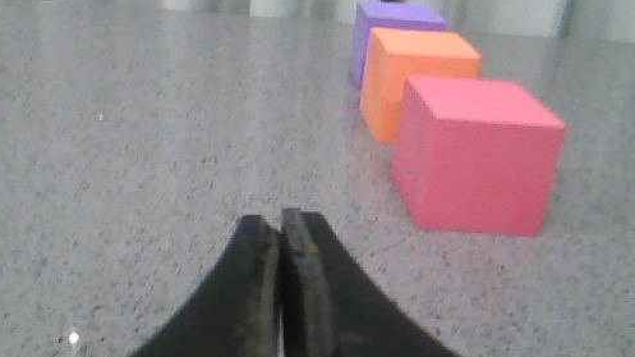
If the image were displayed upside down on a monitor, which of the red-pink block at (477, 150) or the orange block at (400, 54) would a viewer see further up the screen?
the red-pink block
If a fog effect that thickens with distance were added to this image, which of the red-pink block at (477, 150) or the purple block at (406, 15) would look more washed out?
the purple block
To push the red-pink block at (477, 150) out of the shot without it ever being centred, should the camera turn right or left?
left
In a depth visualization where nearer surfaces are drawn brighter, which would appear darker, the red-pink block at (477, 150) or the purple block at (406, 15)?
the purple block
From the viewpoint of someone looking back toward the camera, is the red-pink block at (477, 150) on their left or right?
left
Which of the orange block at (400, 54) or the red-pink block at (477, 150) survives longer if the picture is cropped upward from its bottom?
the orange block
